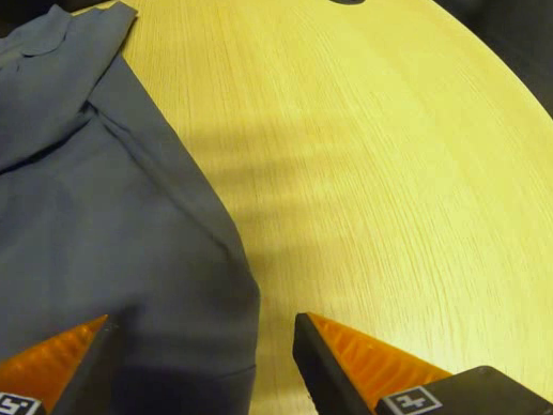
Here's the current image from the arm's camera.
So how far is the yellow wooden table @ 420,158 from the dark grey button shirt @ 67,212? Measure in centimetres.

About 26.6 cm

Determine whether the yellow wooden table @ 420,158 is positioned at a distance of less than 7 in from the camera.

No

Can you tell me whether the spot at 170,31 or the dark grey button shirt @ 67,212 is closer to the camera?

The dark grey button shirt @ 67,212

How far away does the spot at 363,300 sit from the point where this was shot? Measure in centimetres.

About 19.3 cm

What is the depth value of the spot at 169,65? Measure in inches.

About 12.1 in

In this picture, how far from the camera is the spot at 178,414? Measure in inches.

About 6.1 in

